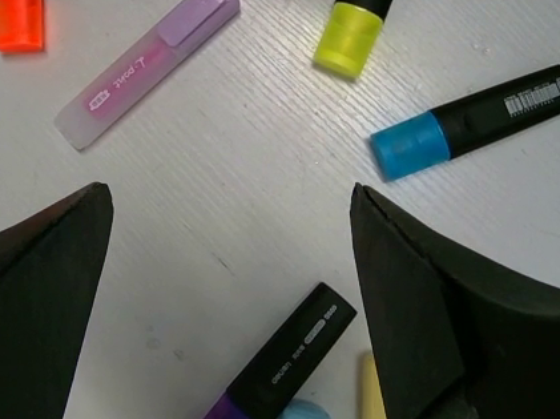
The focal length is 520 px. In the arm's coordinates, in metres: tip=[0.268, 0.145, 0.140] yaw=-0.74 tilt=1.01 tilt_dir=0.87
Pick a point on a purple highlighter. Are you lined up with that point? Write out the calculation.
Purple highlighter: at (261, 391)
Going straight down, the gripper lands at: (253, 201)
Gap right in the image ≈ 0.005 m
Gap up in the image ≈ -0.093 m
Image right, in the arm's axes = (cos(yaw), sin(yaw)) = (cos(-0.74), sin(-0.74)) = (0.738, -0.674)
Image up, in the arm's axes = (-sin(yaw), cos(yaw)) = (0.674, 0.738)
Move = gap right × image right + gap up × image up = 0.005 × (0.738, -0.674) + (-0.093) × (0.674, 0.738) = (-0.059, -0.072) m
New position = tip + move = (0.268, 0.145) + (-0.059, -0.072) = (0.209, 0.073) m
Length of the move = √((-0.059)² + (-0.072)²) = 0.093 m
Lined up (within 0.02 m)? 0.093 ≥ 0.02, so no
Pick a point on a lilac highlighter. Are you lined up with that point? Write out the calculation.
Lilac highlighter: at (212, 5)
Going straight down, the gripper lands at: (253, 201)
Gap right in the image ≈ -0.022 m
Gap up in the image ≈ 0.100 m
Image right, in the arm's axes = (cos(yaw), sin(yaw)) = (cos(-0.74), sin(-0.74)) = (0.738, -0.674)
Image up, in the arm's axes = (-sin(yaw), cos(yaw)) = (0.674, 0.738)
Move = gap right × image right + gap up × image up = -0.022 × (0.738, -0.674) + 0.100 × (0.674, 0.738) = (0.051, 0.089) m
New position = tip + move = (0.268, 0.145) + (0.051, 0.089) = (0.319, 0.234) m
Length of the move = √(0.051² + 0.089²) = 0.103 m
Lined up (within 0.02 m)? 0.103 ≥ 0.02, so no
